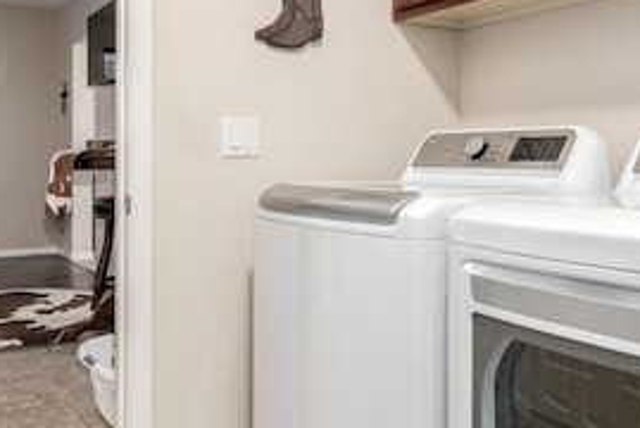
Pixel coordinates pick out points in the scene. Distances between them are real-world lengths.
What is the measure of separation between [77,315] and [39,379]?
1.28 meters

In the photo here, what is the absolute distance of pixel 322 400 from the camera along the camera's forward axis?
164cm

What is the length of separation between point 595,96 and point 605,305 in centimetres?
125

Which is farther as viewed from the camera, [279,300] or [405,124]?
[405,124]

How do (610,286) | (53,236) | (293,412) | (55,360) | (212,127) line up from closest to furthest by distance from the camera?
(610,286) → (293,412) → (212,127) → (55,360) → (53,236)

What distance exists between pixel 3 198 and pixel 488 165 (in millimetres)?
6494

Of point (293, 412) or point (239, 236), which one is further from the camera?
point (239, 236)

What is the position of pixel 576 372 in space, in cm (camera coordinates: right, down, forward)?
(42, 25, 118)

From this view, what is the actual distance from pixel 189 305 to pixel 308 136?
63 centimetres

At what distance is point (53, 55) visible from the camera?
7.45m

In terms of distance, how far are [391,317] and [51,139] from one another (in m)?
6.79

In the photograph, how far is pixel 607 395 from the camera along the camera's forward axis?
1.14 m

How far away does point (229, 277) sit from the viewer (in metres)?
2.13

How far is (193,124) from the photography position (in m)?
2.03

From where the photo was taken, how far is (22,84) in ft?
24.1

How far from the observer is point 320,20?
2.21 meters

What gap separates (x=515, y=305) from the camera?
1224 mm

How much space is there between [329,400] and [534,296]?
0.61m

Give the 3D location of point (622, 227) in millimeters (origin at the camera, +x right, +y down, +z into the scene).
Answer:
(445, 16, 1050)

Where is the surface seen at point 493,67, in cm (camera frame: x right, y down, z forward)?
(61, -52, 245)

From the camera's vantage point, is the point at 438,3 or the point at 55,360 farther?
the point at 55,360

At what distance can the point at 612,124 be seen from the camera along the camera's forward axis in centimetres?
208

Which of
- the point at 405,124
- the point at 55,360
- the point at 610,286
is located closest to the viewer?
the point at 610,286
